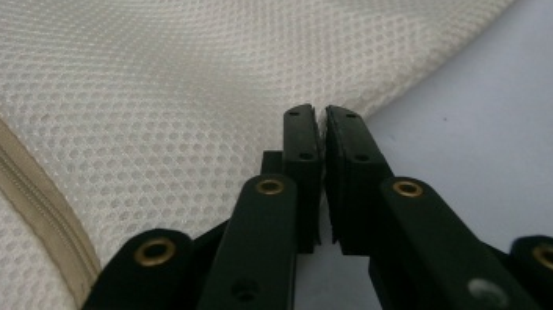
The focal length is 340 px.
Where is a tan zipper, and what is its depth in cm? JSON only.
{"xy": [27, 188], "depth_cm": 10.6}
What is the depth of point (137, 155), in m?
0.101
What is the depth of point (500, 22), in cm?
15.6
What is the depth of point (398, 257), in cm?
6.2
